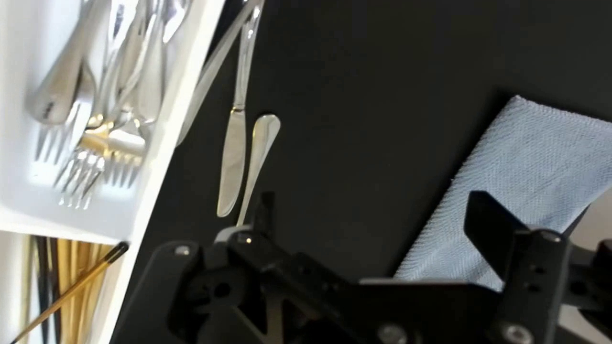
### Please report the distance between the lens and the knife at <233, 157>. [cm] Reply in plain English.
The knife at <233, 157> has a depth from the camera of 29.4 centimeters.

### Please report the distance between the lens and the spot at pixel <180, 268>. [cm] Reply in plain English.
The spot at pixel <180, 268> has a depth from the camera of 10.0 centimeters.

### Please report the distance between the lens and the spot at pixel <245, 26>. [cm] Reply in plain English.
The spot at pixel <245, 26> has a depth from the camera of 24.2 centimeters.

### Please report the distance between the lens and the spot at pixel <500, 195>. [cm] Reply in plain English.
The spot at pixel <500, 195> has a depth from the camera of 37.2 centimeters.

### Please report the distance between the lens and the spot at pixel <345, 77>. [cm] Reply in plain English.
The spot at pixel <345, 77> has a depth from the camera of 28.0 centimeters.

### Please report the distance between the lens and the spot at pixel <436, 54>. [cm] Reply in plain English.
The spot at pixel <436, 54> has a depth from the camera of 28.8 centimeters.

